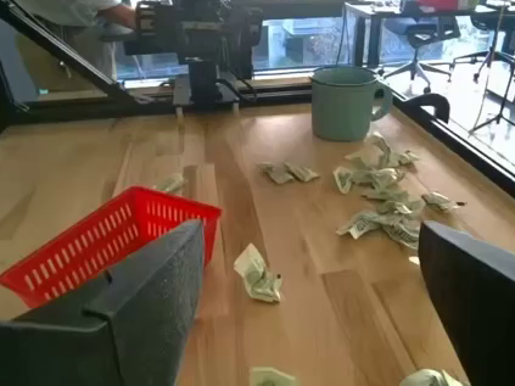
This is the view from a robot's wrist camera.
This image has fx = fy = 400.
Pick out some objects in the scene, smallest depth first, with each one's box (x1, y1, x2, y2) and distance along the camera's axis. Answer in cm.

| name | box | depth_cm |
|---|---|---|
| crumpled paper | [234, 244, 282, 303] | 37.5 |
| crumpled paper | [336, 211, 381, 240] | 44.8 |
| crumpled paper | [421, 192, 465, 213] | 47.6 |
| crumpled paper | [153, 173, 185, 194] | 53.4 |
| crumpled paper | [334, 167, 354, 195] | 54.5 |
| crumpled paper | [284, 162, 319, 183] | 54.8 |
| crumpled paper | [259, 162, 295, 185] | 55.3 |
| green mug | [312, 66, 393, 141] | 61.0 |

